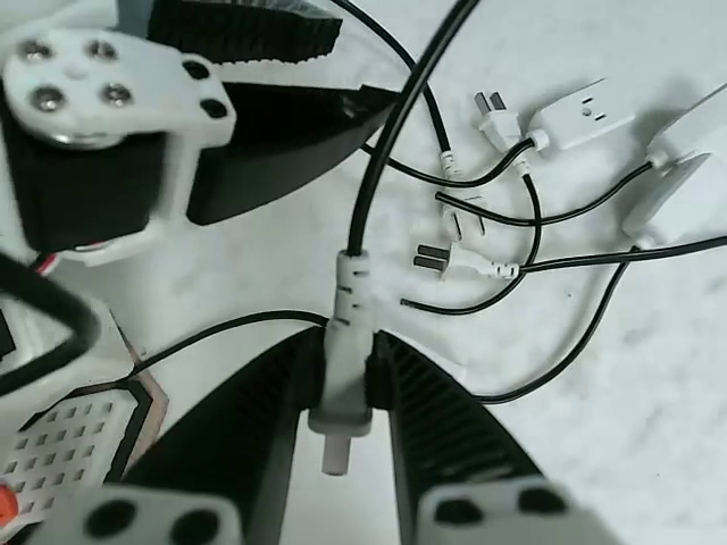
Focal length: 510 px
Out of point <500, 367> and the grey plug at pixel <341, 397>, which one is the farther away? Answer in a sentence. In this photo, of point <500, 367> and the grey plug at pixel <341, 397>, the more distant one is point <500, 367>.
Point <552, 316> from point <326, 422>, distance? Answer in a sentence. Taking depth into account, point <552, 316> and point <326, 422> are 6.9 inches apart.
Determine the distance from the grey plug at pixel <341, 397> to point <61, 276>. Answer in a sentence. Going straight from the grey plug at pixel <341, 397> to point <61, 276> covers 8.4 inches.
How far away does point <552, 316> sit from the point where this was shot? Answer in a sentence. From the viewpoint of this photo, point <552, 316> is 10.5 inches away.
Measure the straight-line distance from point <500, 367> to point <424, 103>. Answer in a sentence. Point <424, 103> lies at a distance from point <500, 367> of about 6.1 inches.
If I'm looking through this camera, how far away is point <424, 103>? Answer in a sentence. In this image, the depth of point <424, 103> is roughly 11.8 inches.
